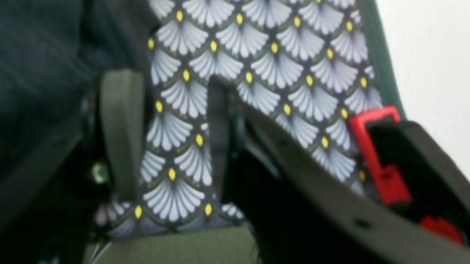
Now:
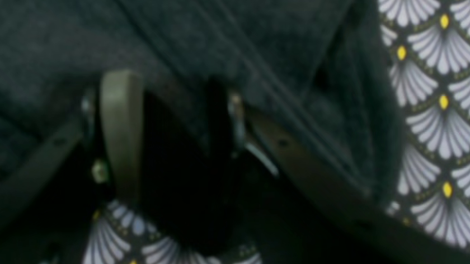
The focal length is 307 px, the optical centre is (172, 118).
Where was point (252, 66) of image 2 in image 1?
[29, 41]
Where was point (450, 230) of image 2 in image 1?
hidden
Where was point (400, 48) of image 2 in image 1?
[179, 14]
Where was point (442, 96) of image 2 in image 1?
[213, 44]
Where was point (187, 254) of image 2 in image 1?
hidden
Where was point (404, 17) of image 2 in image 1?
out of view
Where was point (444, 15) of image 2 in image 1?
out of view
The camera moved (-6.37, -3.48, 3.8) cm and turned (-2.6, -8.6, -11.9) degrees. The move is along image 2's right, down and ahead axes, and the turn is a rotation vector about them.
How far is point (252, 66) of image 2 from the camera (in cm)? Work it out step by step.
Match in image 1: (29, 41)
Lens distortion: small
Corrected for the turn = (29, 41) rotated by (2.6, 8.6, 11.9) degrees = (99, 8)
Parallax in x = 99 − 252 = -153 px
Pixels from centre = 99 − 172 = -73 px
Depth = (focal length × move right − pixels from centre × move ahead) / parallax = (307 × (-6.37) − (-73) × 3.8) / (-153) = (-1955.59 − (-277.4)) / (-153) = -1678.19 / (-153) = 11.0 cm
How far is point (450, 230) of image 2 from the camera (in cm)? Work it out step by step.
Match in image 1: hidden, so can't triangulate
Depth by eye ≈ 13.4 cm
